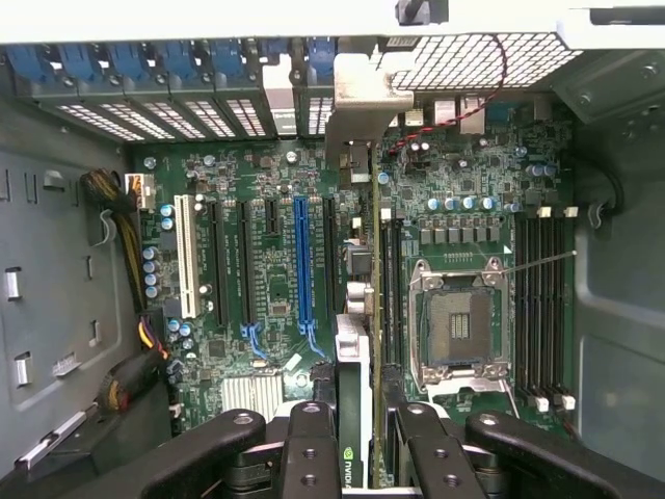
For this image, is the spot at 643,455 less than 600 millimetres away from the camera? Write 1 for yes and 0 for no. 1
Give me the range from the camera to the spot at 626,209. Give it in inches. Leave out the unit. 10.4
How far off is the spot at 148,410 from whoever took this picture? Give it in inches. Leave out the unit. 9.9
